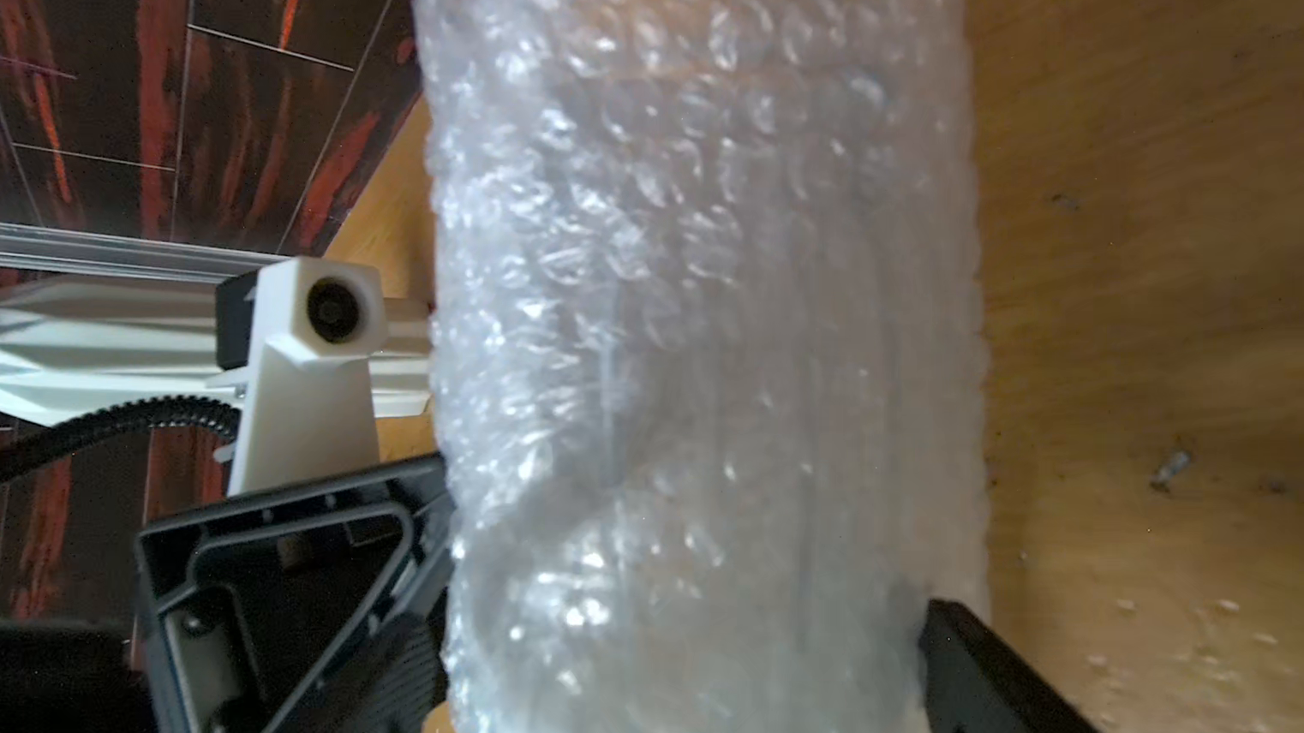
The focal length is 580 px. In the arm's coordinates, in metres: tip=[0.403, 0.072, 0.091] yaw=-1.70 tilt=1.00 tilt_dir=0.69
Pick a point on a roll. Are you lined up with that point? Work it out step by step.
Roll: at (696, 160)
Going straight down, the gripper lands at: (664, 642)
Offset right in the image ~ 0.020 m
Offset up in the image ~ 0.068 m
Image right, in the arm's axes = (cos(yaw), sin(yaw)) = (cos(-1.70), sin(-1.70)) = (-0.129, -0.992)
Image up, in the arm's axes = (-sin(yaw), cos(yaw)) = (0.992, -0.129)
Move = offset right * image right + offset up * image up = 0.020 * (-0.129, -0.992) + 0.068 * (0.992, -0.129) = (0.065, -0.029) m
Goal = tip + move = (0.403, 0.072) + (0.065, -0.029) = (0.468, 0.043) m
Length of the move = sqrt(0.065**2 + (-0.029)**2) = 0.071 m
Lined up (within 0.02 m)? 0.071 >= 0.02, so no
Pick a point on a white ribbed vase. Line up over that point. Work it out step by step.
White ribbed vase: at (54, 356)
Going straight down, the gripper lands at: (664, 642)
Offset right in the image ~ -0.343 m
Offset up in the image ~ 0.056 m
Image right, in the arm's axes = (cos(yaw), sin(yaw)) = (cos(-1.70), sin(-1.70)) = (-0.129, -0.992)
Image up, in the arm's axes = (-sin(yaw), cos(yaw)) = (0.992, -0.129)
Move = offset right * image right + offset up * image up = -0.343 * (-0.129, -0.992) + 0.056 * (0.992, -0.129) = (0.100, 0.333) m
Goal = tip + move = (0.403, 0.072) + (0.100, 0.333) = (0.503, 0.405) m
Length of the move = sqrt(0.100**2 + 0.333**2) = 0.348 m
Lined up already (within 0.02 m)? 0.348 >= 0.02, so no
